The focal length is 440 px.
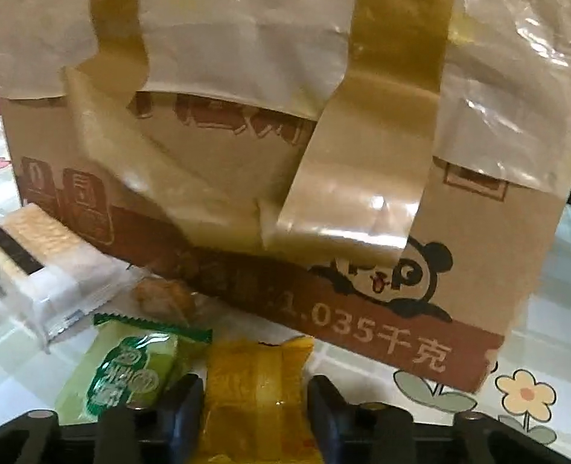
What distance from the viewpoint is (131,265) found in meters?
0.223

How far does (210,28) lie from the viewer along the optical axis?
142 mm

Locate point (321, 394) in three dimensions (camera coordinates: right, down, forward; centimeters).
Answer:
(1.0, 4.2, 11.2)

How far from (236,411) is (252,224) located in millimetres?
60

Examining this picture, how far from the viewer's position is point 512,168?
12.0 centimetres

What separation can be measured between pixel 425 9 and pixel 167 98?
3.92 inches

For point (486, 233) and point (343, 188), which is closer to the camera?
point (343, 188)

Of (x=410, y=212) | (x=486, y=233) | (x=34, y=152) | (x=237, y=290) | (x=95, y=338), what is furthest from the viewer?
(x=34, y=152)

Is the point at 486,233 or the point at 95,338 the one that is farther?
the point at 95,338

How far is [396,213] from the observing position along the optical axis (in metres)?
0.098

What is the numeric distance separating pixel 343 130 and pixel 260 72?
0.169 ft

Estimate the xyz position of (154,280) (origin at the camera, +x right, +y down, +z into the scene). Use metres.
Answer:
(-0.063, 0.023, 0.211)

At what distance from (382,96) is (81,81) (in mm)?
90

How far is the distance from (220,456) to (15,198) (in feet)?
0.906

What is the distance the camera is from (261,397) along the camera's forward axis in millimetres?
132

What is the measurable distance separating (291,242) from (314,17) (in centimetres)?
7.3

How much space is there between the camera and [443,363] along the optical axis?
0.533 feet

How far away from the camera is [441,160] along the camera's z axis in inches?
5.16

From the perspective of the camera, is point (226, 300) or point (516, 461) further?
point (226, 300)

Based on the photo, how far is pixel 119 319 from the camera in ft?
0.575

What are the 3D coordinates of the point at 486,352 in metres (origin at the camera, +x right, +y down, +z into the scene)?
(0.075, 0.043, 0.152)

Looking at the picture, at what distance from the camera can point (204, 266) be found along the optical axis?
7.86 inches

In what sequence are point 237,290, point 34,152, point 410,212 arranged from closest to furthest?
point 410,212 < point 237,290 < point 34,152
